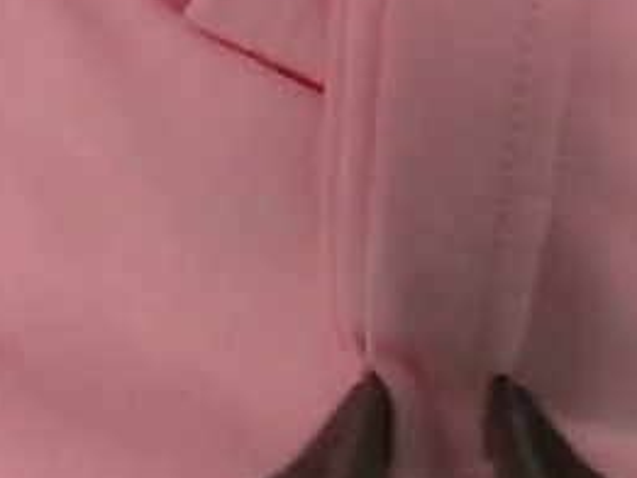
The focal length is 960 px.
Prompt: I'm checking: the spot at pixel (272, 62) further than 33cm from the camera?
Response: no

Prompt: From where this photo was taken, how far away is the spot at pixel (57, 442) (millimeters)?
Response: 153mm or so.

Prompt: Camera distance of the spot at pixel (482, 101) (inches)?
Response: I'd say 5.0in.

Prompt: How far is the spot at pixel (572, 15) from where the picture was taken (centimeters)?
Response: Its depth is about 12.3cm.

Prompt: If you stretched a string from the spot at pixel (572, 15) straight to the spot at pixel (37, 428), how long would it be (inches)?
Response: I'd say 4.0in.

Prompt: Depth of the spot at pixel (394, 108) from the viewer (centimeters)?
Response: It's roughly 12.8cm from the lens.

